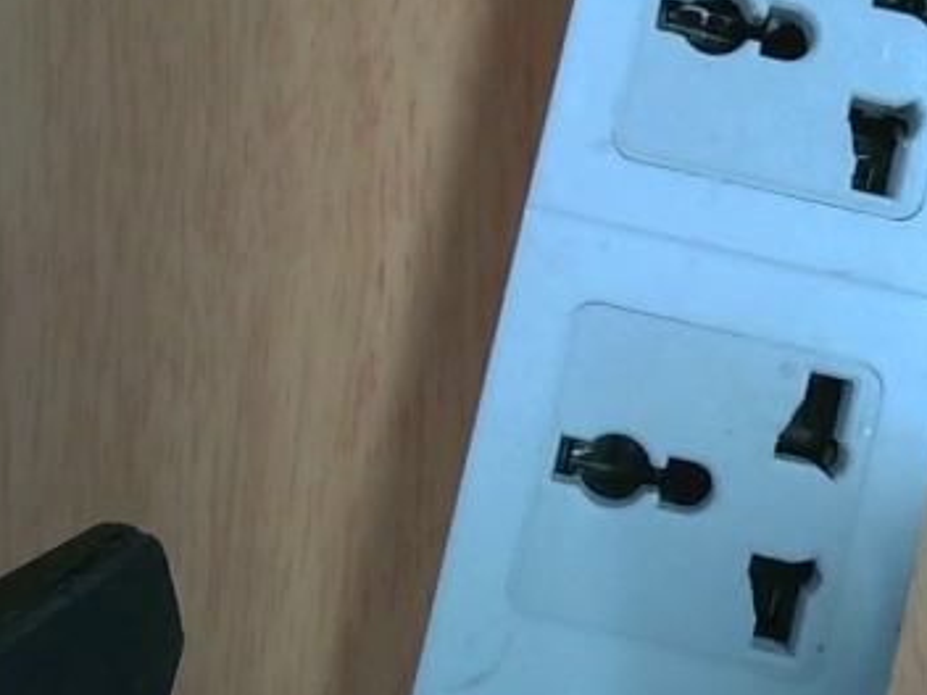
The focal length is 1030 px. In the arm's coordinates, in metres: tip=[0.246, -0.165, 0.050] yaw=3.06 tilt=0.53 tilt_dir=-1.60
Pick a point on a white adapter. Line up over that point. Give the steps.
White adapter: at (667, 619)
Going straight down, the gripper lands at: (608, 556)
Offset right in the picture ≈ 0.006 m
Offset up in the picture ≈ -0.007 m
Picture right, in the arm's axes = (cos(yaw), sin(yaw)) = (cos(3.06), sin(3.06)) = (-0.997, 0.082)
Picture up, in the arm's axes = (-sin(yaw), cos(yaw)) = (-0.082, -0.997)
Move = offset right · picture right + offset up · picture up = 0.006 · (-0.997, 0.082) + (-0.007) · (-0.082, -0.997) = (-0.005, 0.007) m
New position = tip + move = (0.246, -0.165) + (-0.005, 0.007) = (0.241, -0.158) m
Distance to move = √((-0.005)² + 0.007²) = 0.009 m
Lined up already (within 0.02 m)? 0.009 < 0.02, so yes
